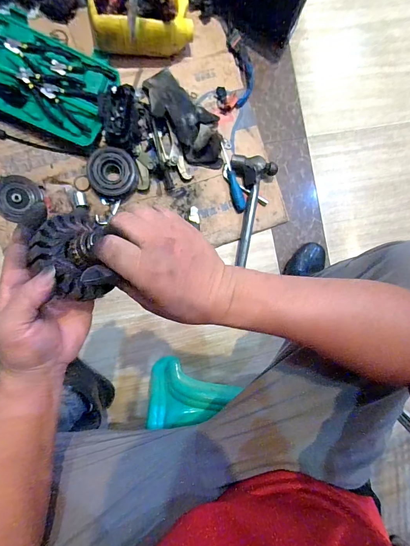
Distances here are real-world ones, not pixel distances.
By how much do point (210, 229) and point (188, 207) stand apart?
80 millimetres

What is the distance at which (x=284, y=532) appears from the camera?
30.7cm

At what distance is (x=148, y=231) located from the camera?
0.23 m

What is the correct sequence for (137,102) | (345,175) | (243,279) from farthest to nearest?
(345,175)
(137,102)
(243,279)

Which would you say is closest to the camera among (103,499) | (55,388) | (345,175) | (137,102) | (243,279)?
(243,279)

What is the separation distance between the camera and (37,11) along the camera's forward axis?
30.68 inches

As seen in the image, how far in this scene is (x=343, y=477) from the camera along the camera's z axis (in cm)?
35.7

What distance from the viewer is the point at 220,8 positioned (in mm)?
787

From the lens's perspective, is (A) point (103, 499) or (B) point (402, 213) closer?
(A) point (103, 499)

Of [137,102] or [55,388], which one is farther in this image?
[137,102]

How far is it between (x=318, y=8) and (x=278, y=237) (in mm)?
692

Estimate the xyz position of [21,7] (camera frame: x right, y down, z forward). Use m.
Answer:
(-0.407, -0.594, 0.776)

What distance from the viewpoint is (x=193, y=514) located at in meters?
0.34

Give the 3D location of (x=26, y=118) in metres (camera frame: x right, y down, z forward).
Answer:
(-0.399, -0.344, 0.746)

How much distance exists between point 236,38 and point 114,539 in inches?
41.17

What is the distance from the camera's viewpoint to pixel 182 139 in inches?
30.22

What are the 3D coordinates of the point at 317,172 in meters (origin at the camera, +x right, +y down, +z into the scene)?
(0.324, -0.276, 0.826)

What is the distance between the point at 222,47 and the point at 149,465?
95.4 centimetres

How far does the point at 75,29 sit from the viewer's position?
2.598ft

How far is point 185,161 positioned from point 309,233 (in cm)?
38.1

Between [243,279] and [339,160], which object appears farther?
[339,160]

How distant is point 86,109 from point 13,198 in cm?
27.1

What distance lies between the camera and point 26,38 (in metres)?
0.78
